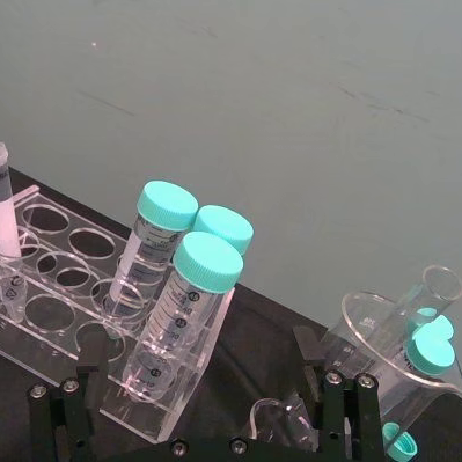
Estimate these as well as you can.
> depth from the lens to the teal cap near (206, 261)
Roughly 236mm
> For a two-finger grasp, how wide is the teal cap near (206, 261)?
Roughly 34mm
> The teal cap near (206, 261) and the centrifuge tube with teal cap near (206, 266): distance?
Roughly 4mm
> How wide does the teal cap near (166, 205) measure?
Roughly 33mm
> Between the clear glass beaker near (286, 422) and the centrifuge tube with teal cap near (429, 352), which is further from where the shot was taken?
The clear glass beaker
